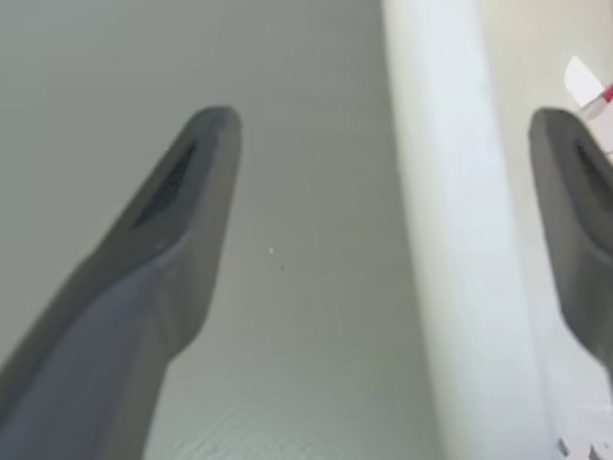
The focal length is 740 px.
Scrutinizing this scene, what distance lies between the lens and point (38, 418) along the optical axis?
69mm

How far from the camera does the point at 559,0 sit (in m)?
0.187

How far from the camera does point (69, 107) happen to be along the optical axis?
241 millimetres

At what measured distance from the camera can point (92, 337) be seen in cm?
7.6

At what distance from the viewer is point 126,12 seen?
0.236 m
